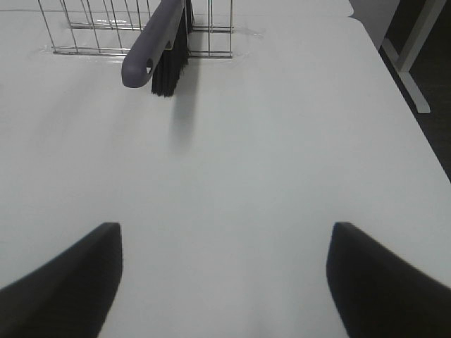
fingertip plane to the brush @ (151, 49) (centimetres): 30.1
sideways and up-down gripper shift to the brush @ (151, 49) (centimetres): left: 7.4, up: 4.4
